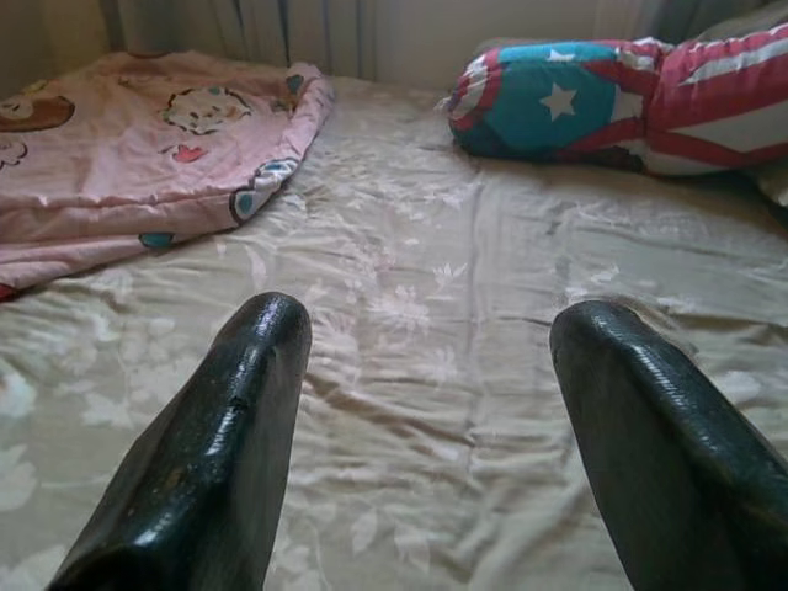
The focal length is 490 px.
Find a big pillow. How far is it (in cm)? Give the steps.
Pixel: (693, 107)
Opposite edges: (615, 42), (624, 165)
Span in pixels = sqrt((624 - 615)^2 + (165 - 42)^2) = 123 px
Real span ≈ 21.9 cm
Depth = focal length * real span / span in pixels = 490 * 21.9 / 123 = 87.2 cm
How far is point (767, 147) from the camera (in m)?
0.797
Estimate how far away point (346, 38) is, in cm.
121.5
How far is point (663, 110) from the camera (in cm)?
84.7
